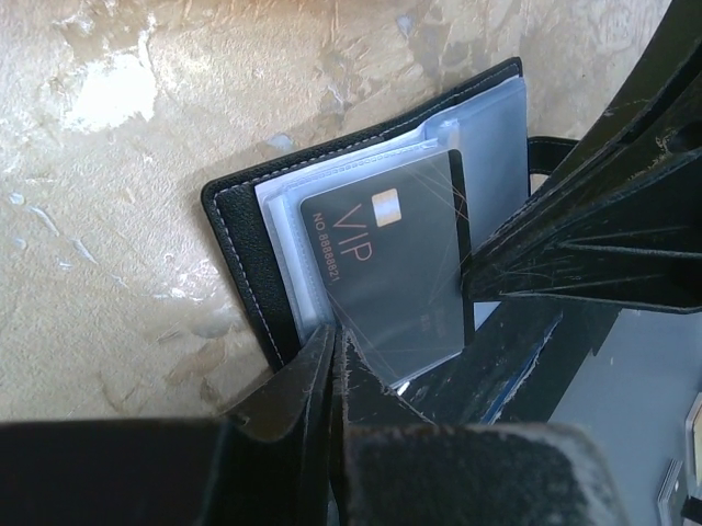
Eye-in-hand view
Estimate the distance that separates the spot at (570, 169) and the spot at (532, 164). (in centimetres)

Looks like 6.6 cm.

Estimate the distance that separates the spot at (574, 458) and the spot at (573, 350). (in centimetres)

Looks like 27.8 cm.

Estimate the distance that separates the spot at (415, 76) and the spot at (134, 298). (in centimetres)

Looks like 13.3 cm.

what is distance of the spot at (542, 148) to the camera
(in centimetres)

The depth is 19.7 cm.

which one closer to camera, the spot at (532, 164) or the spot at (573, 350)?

It's the spot at (532, 164).

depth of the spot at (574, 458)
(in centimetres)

Its depth is about 3.1 cm.

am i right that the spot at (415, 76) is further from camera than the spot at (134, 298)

yes

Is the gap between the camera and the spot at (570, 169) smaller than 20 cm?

yes

